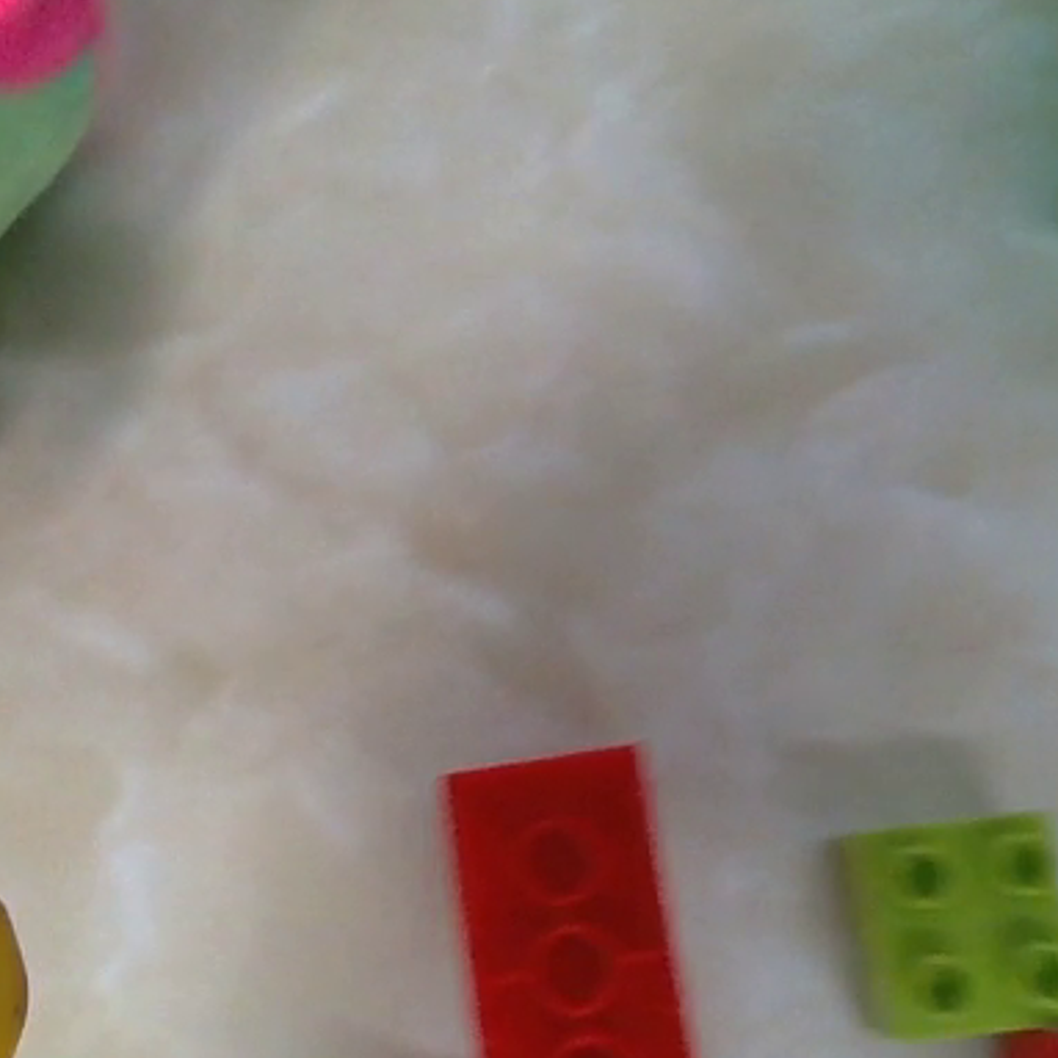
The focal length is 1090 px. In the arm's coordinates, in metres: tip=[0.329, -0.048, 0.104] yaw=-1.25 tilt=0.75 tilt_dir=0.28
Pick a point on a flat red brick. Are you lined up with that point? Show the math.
Flat red brick: at (575, 968)
Going straight down, the gripper lands at: (540, 930)
Error right in the image ≈ 0.005 m
Error up in the image ≈ -0.006 m
Image right, in the arm's axes = (cos(yaw), sin(yaw)) = (cos(-1.25), sin(-1.25)) = (0.315, -0.949)
Image up, in the arm's axes = (-sin(yaw), cos(yaw)) = (0.949, 0.315)
Move = error right × image right + error up × image up = 0.005 × (0.315, -0.949) + (-0.006) × (0.949, 0.315) = (-0.004, -0.007) m
New position = tip + move = (0.329, -0.048) + (-0.004, -0.007) = (0.325, -0.055) m
Length of the move = √((-0.004)² + (-0.007)²) = 0.008 m
Lined up (within 0.02 m)? 0.008 < 0.02, so yes
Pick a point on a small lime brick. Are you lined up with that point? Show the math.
Small lime brick: at (957, 924)
Going straight down, the gripper lands at: (540, 930)
Error right in the image ≈ 0.064 m
Error up in the image ≈ 0.000 m
Image right, in the arm's axes = (cos(yaw), sin(yaw)) = (cos(-1.25), sin(-1.25)) = (0.315, -0.949)
Image up, in the arm's axes = (-sin(yaw), cos(yaw)) = (0.949, 0.315)
Move = error right × image right + error up × image up = 0.064 × (0.315, -0.949) + 0.000 × (0.949, 0.315) = (0.020, -0.061) m
New position = tip + move = (0.329, -0.048) + (0.020, -0.061) = (0.349, -0.109) m
Length of the move = √(0.020² + (-0.061)²) = 0.064 m
Lined up (within 0.02 m)? 0.064 ≥ 0.02, so no
